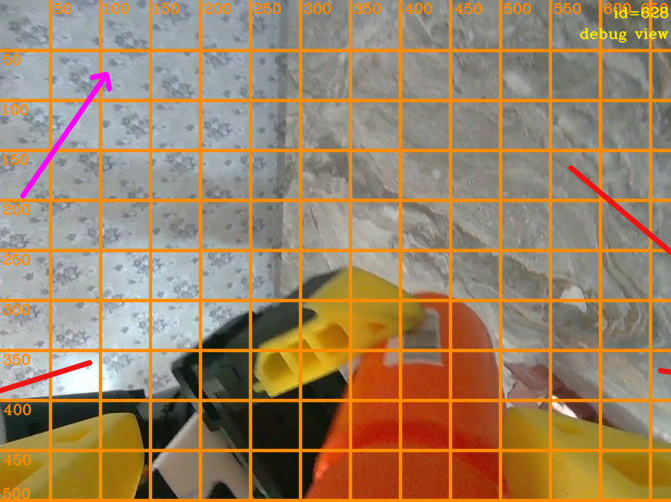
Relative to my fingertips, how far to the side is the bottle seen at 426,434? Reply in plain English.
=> Taken left-right from the claw, the bottle seen at 426,434 is located 23 mm to the right.
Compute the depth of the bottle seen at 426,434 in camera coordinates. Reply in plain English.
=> The distance from the camera to the bottle seen at 426,434 comes out to 94 mm.
